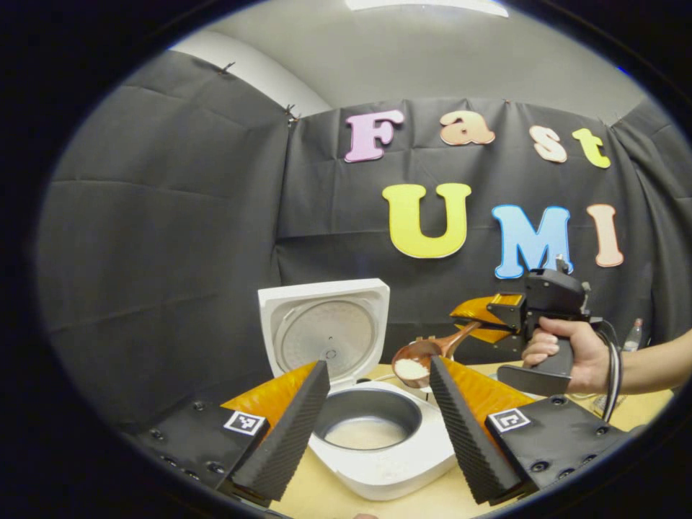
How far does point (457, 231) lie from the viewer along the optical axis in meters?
0.800

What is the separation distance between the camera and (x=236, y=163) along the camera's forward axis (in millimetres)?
843

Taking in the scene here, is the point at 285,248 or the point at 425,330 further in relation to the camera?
the point at 285,248

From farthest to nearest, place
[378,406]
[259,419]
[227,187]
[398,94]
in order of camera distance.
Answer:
[398,94], [227,187], [378,406], [259,419]

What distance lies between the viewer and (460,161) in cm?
80.5

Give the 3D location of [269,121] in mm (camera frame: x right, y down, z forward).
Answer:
(-437, -834, 981)

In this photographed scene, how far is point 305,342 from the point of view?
401mm

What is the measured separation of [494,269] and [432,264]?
25.0 cm

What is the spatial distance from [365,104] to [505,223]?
0.999m

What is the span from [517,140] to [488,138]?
14.7 centimetres

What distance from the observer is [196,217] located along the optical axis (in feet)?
2.304

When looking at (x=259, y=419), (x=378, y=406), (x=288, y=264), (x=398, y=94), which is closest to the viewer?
(x=259, y=419)

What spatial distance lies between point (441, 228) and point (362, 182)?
16.21 inches

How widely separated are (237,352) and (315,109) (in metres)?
2.764

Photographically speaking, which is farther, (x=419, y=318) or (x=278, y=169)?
(x=278, y=169)

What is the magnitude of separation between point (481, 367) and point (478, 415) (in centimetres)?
86.8

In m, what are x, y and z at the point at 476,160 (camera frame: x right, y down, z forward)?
(0.535, -0.486, 0.775)

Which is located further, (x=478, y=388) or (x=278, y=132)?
(x=278, y=132)

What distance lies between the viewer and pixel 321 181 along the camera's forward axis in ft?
3.390

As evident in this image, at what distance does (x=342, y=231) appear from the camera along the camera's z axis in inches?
38.13

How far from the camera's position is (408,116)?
0.901m

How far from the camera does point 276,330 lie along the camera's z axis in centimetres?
35.4

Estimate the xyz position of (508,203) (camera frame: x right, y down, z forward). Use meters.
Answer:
(0.634, -0.258, 0.718)
